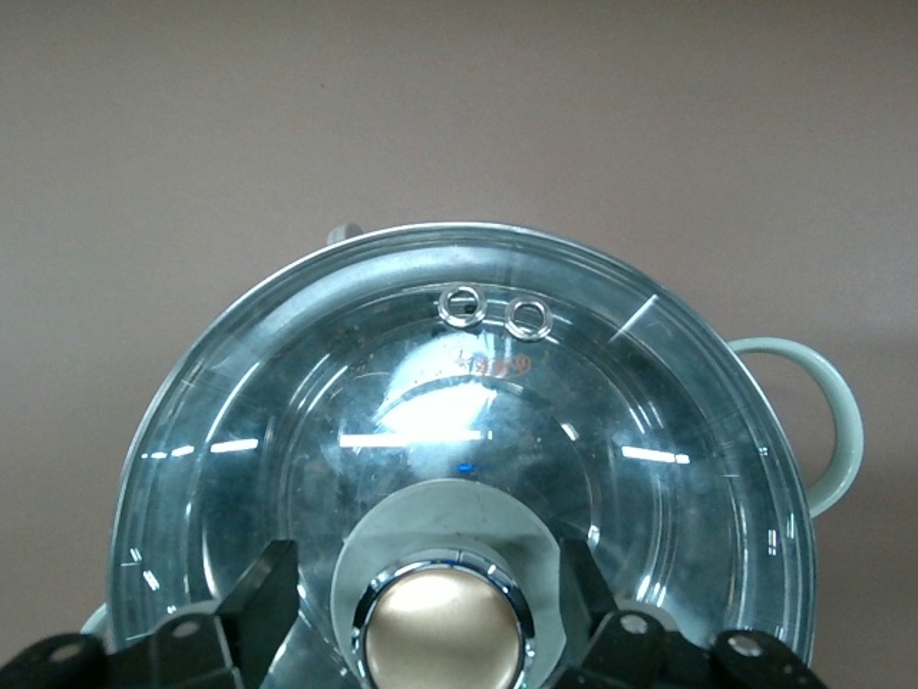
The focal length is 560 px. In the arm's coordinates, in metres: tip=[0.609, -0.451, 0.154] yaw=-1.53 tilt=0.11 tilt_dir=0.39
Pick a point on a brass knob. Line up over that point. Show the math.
Brass knob: at (441, 627)
Going straight down, the gripper lands at: (428, 561)
Error right in the picture: about 0.006 m
Error up in the picture: about -0.006 m
Picture right, in the arm's axes = (cos(yaw), sin(yaw)) = (cos(-1.53), sin(-1.53)) = (0.041, -0.999)
Picture up, in the arm's axes = (-sin(yaw), cos(yaw)) = (0.999, 0.041)
Move = error right * picture right + error up * picture up = 0.006 * (0.041, -0.999) + (-0.006) * (0.999, 0.041) = (-0.006, -0.006) m
Target = tip + move = (0.609, -0.451) + (-0.006, -0.006) = (0.603, -0.457) m
Length of the move = sqrt((-0.006)^2 + (-0.006)^2) = 0.008 m
Lined up to begin with (within 0.02 m)? 0.008 < 0.02, so yes
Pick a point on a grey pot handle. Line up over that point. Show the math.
Grey pot handle: at (845, 432)
Going straight down, the gripper lands at: (428, 561)
Error right in the picture: about 0.152 m
Error up in the picture: about 0.029 m
Picture right, in the arm's axes = (cos(yaw), sin(yaw)) = (cos(-1.53), sin(-1.53)) = (0.041, -0.999)
Picture up, in the arm's axes = (-sin(yaw), cos(yaw)) = (0.999, 0.041)
Move = error right * picture right + error up * picture up = 0.152 * (0.041, -0.999) + 0.029 * (0.999, 0.041) = (0.035, -0.151) m
Target = tip + move = (0.609, -0.451) + (0.035, -0.151) = (0.644, -0.602) m
Length of the move = sqrt(0.035^2 + (-0.151)^2) = 0.155 m
Lined up to begin with (within 0.02 m)? 0.155 >= 0.02, so no
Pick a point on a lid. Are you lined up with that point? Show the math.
Lid: at (474, 416)
Going straight down, the gripper lands at: (428, 561)
Error right in the picture: about 0.012 m
Error up in the picture: about 0.037 m
Picture right, in the arm's axes = (cos(yaw), sin(yaw)) = (cos(-1.53), sin(-1.53)) = (0.041, -0.999)
Picture up, in the arm's axes = (-sin(yaw), cos(yaw)) = (0.999, 0.041)
Move = error right * picture right + error up * picture up = 0.012 * (0.041, -0.999) + 0.037 * (0.999, 0.041) = (0.037, -0.010) m
Target = tip + move = (0.609, -0.451) + (0.037, -0.010) = (0.646, -0.461) m
Length of the move = sqrt(0.037^2 + (-0.010)^2) = 0.038 m
Lined up (within 0.02 m)? 0.038 >= 0.02, so no
